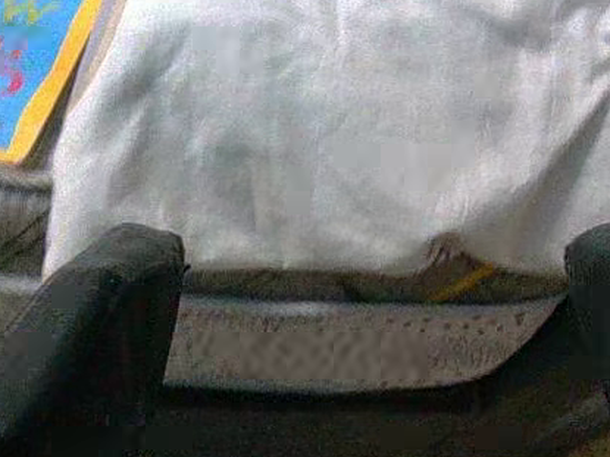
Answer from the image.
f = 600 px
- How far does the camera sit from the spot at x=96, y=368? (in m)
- The estimated depth of the spot at x=96, y=368 from the camera is 0.068 m.
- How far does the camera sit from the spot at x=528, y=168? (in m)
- The estimated depth of the spot at x=528, y=168 from the camera is 0.292 m.
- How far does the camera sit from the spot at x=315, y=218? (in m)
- The estimated depth of the spot at x=315, y=218 from the camera is 0.309 m.
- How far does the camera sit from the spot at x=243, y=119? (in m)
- The estimated depth of the spot at x=243, y=119 from the camera is 0.289 m.
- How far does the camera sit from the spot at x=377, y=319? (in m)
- The estimated depth of the spot at x=377, y=319 from the camera is 0.406 m.
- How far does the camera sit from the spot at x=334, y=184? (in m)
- The estimated depth of the spot at x=334, y=184 from the camera is 0.297 m.
